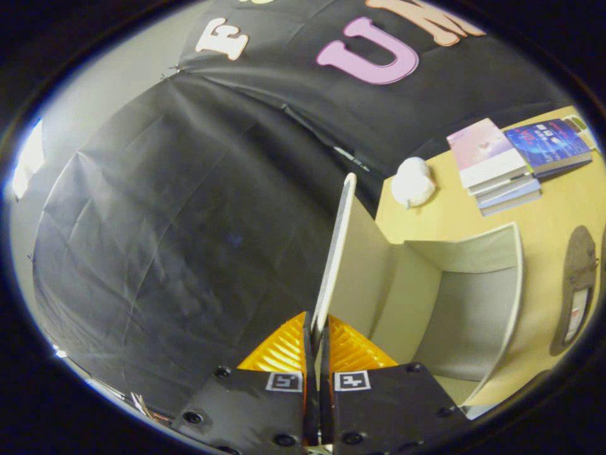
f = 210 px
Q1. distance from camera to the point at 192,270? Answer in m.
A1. about 0.543 metres

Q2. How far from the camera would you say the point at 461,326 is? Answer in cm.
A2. about 23.8 centimetres

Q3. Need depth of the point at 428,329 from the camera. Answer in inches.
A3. about 11.5 inches

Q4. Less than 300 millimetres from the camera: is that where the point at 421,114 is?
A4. no

